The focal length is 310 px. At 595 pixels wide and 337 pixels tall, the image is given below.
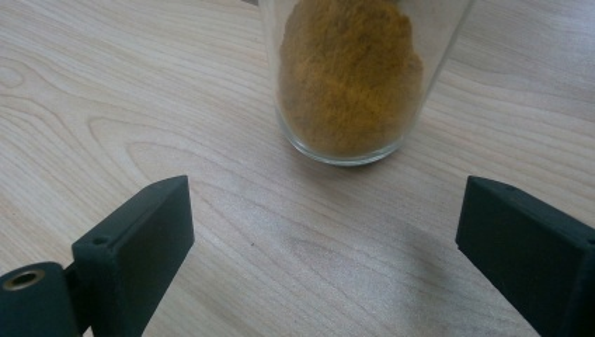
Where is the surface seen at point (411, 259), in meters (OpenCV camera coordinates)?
(0.035, 0.027, 0.092)

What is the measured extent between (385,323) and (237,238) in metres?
0.050

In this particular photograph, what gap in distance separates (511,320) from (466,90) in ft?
0.278

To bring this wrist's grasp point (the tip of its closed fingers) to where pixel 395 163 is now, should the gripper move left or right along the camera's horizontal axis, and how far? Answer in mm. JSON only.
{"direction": "right", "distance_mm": 26}

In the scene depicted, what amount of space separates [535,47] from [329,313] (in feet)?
0.475

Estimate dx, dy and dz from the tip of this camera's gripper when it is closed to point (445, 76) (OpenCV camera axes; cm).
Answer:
(5.4, -4.5, 1.6)

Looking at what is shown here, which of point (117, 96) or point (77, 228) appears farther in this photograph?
point (117, 96)

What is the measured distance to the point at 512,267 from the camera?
0.208ft

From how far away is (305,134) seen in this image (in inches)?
3.74

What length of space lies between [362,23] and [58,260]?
0.364 feet

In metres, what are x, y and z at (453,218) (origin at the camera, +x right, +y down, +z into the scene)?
(0.050, 0.016, 0.097)

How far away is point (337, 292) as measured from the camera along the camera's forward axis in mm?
88

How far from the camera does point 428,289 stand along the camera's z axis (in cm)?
8.7

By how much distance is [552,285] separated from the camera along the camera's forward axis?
0.180 feet

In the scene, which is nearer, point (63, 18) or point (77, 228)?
point (77, 228)

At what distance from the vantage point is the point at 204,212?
4.00 inches

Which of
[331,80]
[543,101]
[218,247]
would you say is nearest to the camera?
[331,80]

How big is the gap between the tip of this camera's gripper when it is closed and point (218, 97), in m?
0.057

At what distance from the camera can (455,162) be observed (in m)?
0.107

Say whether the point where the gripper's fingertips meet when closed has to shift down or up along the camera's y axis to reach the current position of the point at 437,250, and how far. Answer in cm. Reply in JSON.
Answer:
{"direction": "down", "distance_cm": 1.9}

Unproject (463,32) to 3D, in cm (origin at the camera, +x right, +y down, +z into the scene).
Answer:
(7.8, -6.3, 14.1)

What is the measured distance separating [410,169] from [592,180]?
0.198 feet

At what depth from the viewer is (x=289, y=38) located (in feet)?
0.231

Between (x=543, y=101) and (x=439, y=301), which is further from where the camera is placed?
(x=543, y=101)

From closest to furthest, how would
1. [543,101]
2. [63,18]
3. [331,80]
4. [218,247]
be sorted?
[331,80]
[218,247]
[543,101]
[63,18]

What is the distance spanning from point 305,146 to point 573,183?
0.299ft

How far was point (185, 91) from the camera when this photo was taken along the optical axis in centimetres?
12.9
